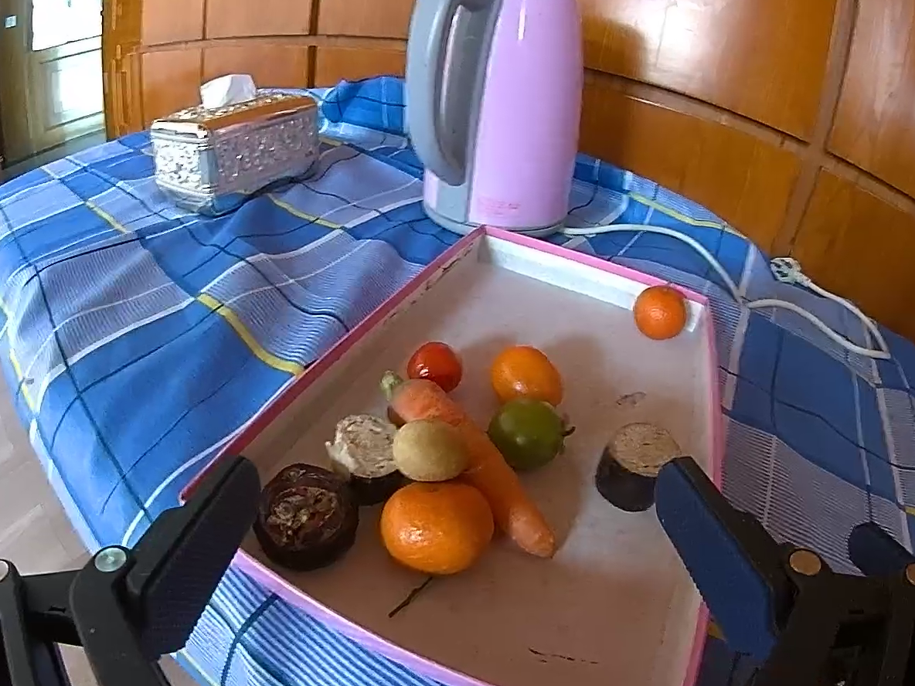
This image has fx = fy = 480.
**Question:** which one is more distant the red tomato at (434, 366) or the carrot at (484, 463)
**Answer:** I think the red tomato.

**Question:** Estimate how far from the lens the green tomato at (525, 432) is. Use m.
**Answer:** About 0.200 meters from the camera.

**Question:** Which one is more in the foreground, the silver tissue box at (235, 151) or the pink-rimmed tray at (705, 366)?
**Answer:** I'd say the pink-rimmed tray.

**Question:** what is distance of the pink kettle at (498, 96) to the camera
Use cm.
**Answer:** Looks like 35.1 centimeters.

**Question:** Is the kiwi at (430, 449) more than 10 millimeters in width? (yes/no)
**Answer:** Yes.

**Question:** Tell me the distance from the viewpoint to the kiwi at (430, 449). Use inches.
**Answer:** The camera is 6.6 inches from the kiwi at (430, 449).

